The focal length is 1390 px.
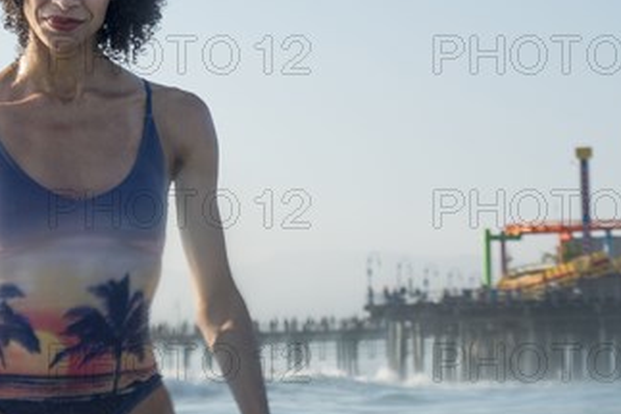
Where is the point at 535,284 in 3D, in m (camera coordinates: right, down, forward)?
(10.26, 3.52, 64.11)

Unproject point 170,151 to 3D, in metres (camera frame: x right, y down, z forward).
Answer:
(-0.34, -0.14, 3.37)

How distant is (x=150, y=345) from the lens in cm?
334

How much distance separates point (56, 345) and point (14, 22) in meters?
0.89

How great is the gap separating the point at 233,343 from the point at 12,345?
51 cm

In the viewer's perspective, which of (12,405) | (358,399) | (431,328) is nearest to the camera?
(12,405)

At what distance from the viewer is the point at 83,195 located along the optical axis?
126 inches

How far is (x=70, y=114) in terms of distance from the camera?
3327 millimetres

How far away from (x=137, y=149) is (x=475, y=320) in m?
55.7

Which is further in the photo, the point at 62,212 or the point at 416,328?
the point at 416,328

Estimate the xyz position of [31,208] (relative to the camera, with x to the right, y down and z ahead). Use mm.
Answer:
(-636, 4, 3149)

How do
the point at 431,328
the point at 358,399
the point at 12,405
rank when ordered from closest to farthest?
1. the point at 12,405
2. the point at 358,399
3. the point at 431,328

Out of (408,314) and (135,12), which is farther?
(408,314)

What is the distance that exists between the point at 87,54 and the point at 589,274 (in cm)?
5828

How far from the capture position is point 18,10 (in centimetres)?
350

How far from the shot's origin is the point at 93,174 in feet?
10.6

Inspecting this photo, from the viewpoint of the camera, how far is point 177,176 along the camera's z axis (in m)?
3.40

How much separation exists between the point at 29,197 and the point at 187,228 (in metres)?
0.40

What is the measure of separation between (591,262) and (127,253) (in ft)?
193

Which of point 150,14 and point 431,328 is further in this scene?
point 431,328

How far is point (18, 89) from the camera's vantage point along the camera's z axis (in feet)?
11.0

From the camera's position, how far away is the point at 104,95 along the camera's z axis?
3.40m

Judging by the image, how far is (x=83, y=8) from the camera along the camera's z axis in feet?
11.0
